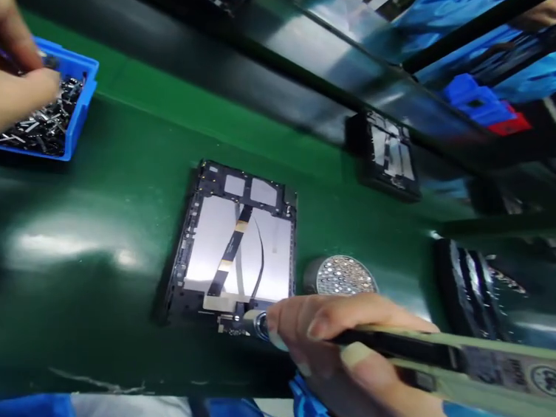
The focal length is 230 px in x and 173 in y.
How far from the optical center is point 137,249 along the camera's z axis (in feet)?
0.667

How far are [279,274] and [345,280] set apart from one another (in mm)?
130

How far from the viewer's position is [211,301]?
219 millimetres

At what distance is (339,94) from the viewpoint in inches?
25.28

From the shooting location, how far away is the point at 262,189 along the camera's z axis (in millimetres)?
327

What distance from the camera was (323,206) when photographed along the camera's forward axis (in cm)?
44.8

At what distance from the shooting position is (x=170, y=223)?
0.784 feet

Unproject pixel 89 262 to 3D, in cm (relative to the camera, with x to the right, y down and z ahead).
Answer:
(-16.9, 6.9, 17.1)

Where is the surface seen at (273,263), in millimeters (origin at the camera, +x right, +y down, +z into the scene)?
(-5, 85, 295)

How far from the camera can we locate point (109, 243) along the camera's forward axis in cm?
18.9

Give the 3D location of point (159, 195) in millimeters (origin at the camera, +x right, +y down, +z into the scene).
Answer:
(-129, -21, 246)

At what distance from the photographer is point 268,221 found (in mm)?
313

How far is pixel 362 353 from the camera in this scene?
0.117 metres

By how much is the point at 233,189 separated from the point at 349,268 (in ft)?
0.754
